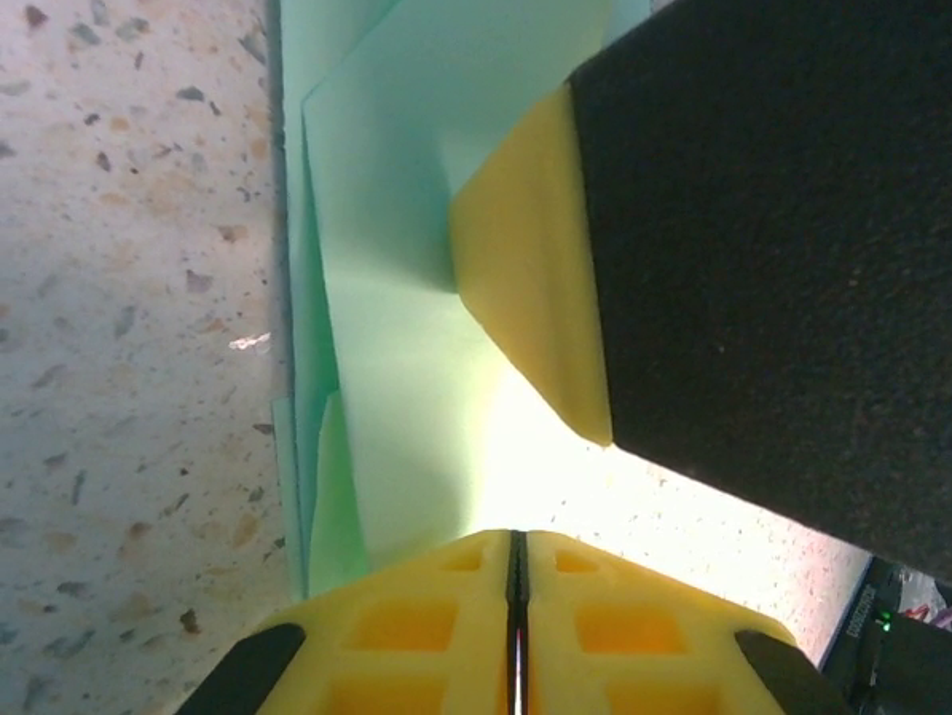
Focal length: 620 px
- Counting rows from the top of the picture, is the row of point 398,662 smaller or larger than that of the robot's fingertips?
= larger
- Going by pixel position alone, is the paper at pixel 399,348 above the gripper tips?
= yes
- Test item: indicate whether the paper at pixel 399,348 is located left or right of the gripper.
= left
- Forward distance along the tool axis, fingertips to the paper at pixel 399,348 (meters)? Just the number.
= 0.019
